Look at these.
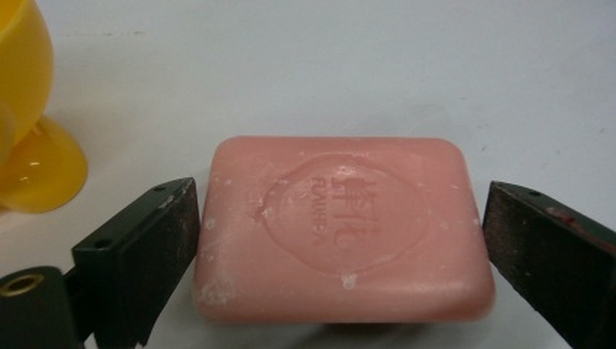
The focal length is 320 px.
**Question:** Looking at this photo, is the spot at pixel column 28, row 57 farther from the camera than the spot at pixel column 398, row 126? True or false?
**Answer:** false

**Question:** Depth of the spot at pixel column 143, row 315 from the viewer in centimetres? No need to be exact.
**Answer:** approx. 6 cm

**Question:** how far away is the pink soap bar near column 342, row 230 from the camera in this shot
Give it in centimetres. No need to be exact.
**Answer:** approx. 8 cm

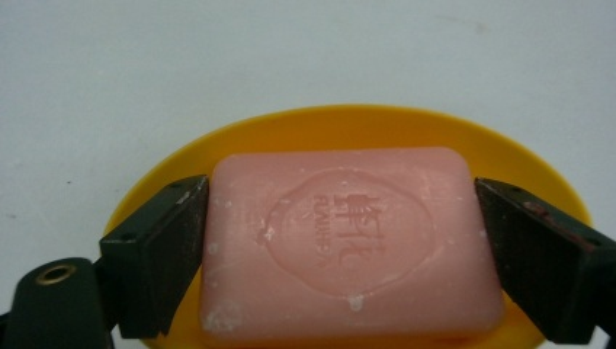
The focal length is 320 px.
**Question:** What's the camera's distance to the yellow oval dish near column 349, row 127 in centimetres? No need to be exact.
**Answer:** approx. 10 cm

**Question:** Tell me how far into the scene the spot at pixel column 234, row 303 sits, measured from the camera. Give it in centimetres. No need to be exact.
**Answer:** approx. 7 cm

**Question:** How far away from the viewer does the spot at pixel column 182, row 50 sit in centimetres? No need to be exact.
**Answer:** approx. 18 cm

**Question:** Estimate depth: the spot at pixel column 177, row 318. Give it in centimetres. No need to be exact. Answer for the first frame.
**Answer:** approx. 10 cm

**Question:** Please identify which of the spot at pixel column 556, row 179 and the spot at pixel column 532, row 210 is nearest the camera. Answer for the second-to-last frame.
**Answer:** the spot at pixel column 532, row 210

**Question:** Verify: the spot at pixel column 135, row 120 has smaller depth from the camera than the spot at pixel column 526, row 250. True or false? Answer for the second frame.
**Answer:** false

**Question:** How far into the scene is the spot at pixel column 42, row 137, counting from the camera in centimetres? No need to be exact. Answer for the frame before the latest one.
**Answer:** approx. 10 cm

